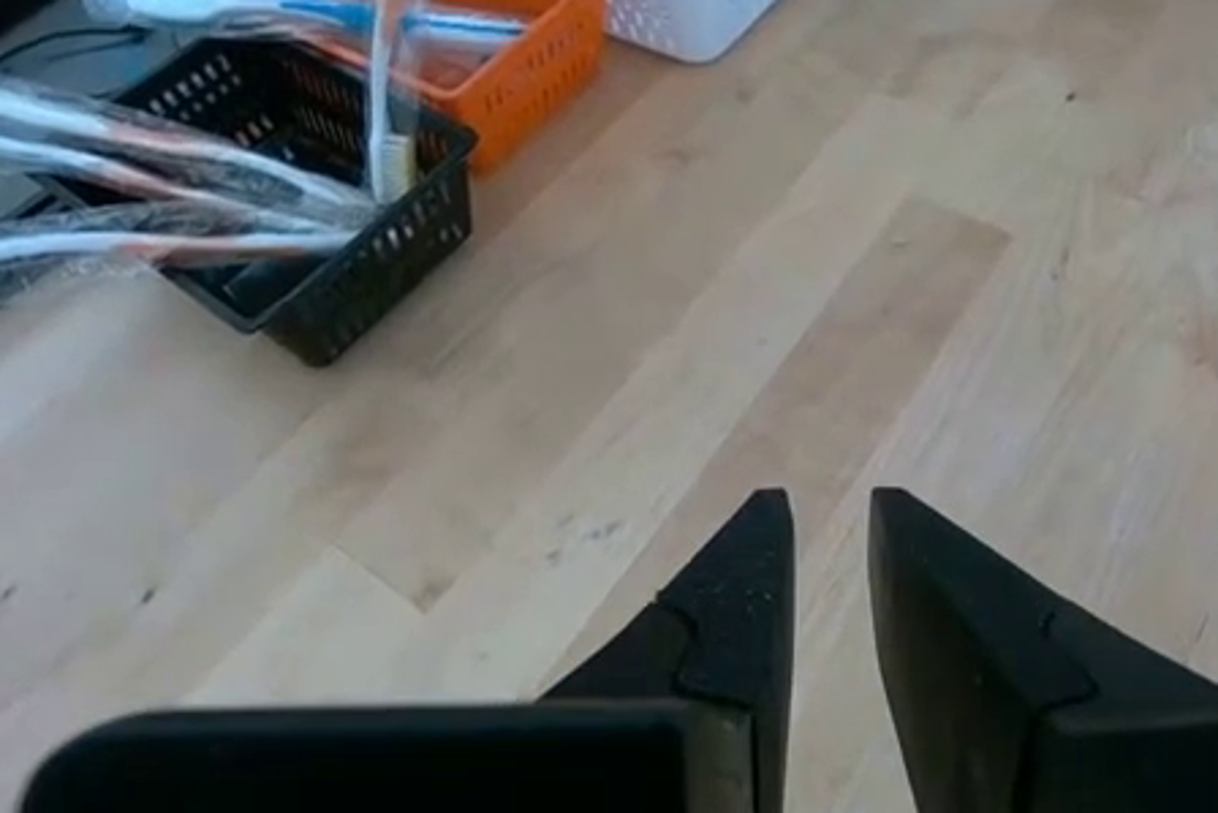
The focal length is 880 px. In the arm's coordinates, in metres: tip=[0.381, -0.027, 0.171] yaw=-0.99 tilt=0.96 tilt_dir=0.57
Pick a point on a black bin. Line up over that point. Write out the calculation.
Black bin: at (330, 251)
Spot straight below the gripper: (776, 779)
Offset right in the picture: about -0.167 m
Offset up in the picture: about 0.181 m
Picture right, in the arm's axes = (cos(yaw), sin(yaw)) = (cos(-0.99), sin(-0.99)) = (0.549, -0.836)
Picture up, in the arm's axes = (-sin(yaw), cos(yaw)) = (0.836, 0.549)
Move = offset right * picture right + offset up * picture up = -0.167 * (0.549, -0.836) + 0.181 * (0.836, 0.549) = (0.060, 0.239) m
New position = tip + move = (0.381, -0.027) + (0.060, 0.239) = (0.441, 0.212) m
Distance to move = sqrt(0.060^2 + 0.239^2) = 0.246 m
Lined up to begin with (within 0.02 m)? 0.246 >= 0.02, so no
